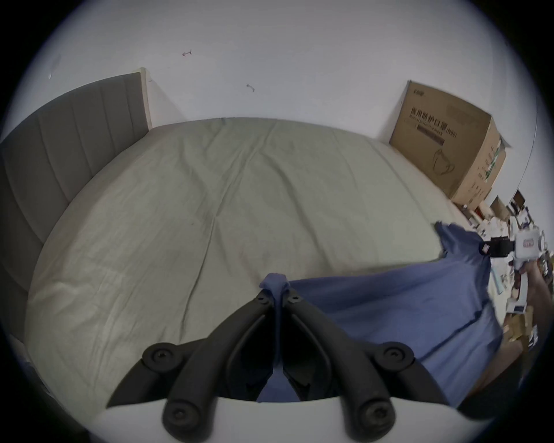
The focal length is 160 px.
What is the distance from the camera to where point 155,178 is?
308 mm

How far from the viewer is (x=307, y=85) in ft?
2.095

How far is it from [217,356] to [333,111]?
1.020 metres

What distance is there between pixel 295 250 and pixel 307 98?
838 millimetres

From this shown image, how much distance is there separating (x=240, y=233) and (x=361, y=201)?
261 millimetres

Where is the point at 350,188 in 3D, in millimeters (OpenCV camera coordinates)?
(169, -78, 352)

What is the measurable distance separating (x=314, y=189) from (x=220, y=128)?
0.493m

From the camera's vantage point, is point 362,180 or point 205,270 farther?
point 362,180

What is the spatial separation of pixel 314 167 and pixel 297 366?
402 millimetres

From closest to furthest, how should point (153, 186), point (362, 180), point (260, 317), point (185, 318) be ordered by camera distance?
point (260, 317), point (185, 318), point (153, 186), point (362, 180)

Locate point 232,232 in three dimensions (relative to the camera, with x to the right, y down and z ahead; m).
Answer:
(-0.066, 0.015, 0.232)

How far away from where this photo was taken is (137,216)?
229 millimetres

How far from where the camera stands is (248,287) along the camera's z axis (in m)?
0.182

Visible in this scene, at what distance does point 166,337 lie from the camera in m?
0.124

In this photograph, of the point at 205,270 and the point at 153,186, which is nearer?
the point at 205,270

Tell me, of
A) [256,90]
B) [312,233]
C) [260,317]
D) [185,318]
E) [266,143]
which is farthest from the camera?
[256,90]

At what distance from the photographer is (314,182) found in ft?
1.131

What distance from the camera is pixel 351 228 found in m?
0.265

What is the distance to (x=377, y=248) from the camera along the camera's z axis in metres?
0.241

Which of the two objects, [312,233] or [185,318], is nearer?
[185,318]

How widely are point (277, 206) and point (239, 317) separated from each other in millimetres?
221

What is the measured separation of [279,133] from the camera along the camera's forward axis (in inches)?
22.08

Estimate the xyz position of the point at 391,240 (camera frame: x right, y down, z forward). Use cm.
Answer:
(21.2, 3.3, 25.8)
